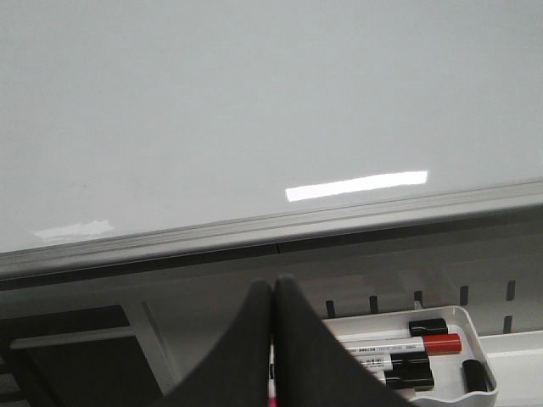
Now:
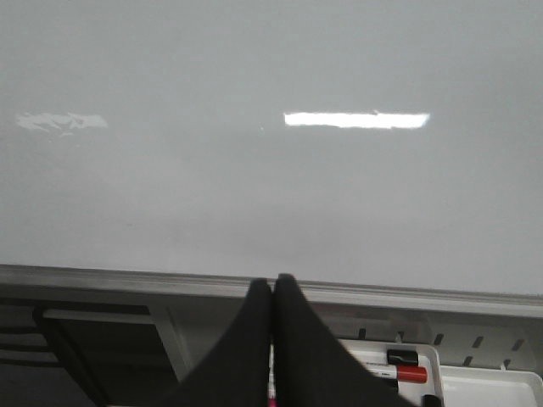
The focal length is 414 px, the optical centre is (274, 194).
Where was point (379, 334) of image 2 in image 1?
[394, 302]
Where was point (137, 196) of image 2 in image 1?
[91, 153]
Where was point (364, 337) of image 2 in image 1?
[377, 308]
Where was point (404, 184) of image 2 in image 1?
[373, 82]
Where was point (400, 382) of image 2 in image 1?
[431, 356]
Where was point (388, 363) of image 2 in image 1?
[411, 335]
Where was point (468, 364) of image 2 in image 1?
[509, 329]
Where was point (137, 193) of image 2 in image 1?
[91, 150]
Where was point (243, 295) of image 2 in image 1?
[218, 243]
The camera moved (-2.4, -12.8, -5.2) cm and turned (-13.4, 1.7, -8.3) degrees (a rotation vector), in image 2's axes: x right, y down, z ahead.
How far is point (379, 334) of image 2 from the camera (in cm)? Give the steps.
Match in image 1: (394, 302)
Lens distortion: small
Without the rotation = (394, 302) rotated by (13.4, -1.7, 8.3) degrees = (367, 217)
Shift in y = 217 − 334 = -117 px
Pixels from centre = 217 − 194 = 23 px
Depth = (focal length × move down − pixels from centre × move ahead) ÷ shift = (414 × (-12.8) − 23 × (-5.2)) ÷ (-117) = (-5299.2 − (-119.6)) ÷ (-117) = -5179.6 ÷ (-117) = 44.3 cm
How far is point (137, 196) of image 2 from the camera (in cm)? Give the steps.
Match in image 1: (91, 153)
Lens distortion: small
Without the rotation = (91, 153) rotated by (13.4, -1.7, 8.3) degrees = (80, 20)
Shift in y = 20 − 196 = -176 px
Pixels from centre = 20 − 194 = -174 px
Depth = (focal length × move down − pixels from centre × move ahead) ÷ shift = (414 × (-12.8) − (-174) × (-5.2)) ÷ (-176) = (-5299.2 − 904.8) ÷ (-176) = -6204 ÷ (-176) = 35.2 cm
